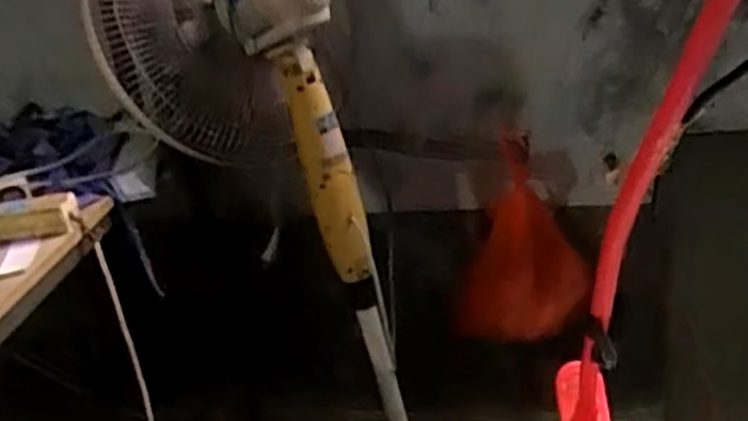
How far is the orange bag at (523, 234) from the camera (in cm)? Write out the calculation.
Edge pixels: (522, 136), (470, 335)
Physical size: about 37.0 cm
Size in the image = sqrt((522 - 470)^2 + (335 - 136)^2) = 206 px
Focal length: about 830 px
Depth = focal length * physical size / size in the image = 830 * 37.0 / 206 = 149.1 cm
